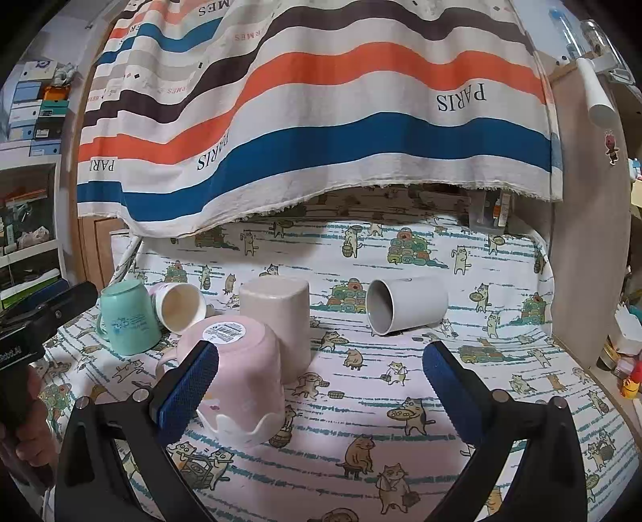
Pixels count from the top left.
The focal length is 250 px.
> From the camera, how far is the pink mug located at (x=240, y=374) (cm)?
14.5
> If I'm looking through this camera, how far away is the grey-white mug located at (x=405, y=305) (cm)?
31.7
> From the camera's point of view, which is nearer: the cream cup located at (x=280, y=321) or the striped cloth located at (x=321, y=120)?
cream cup
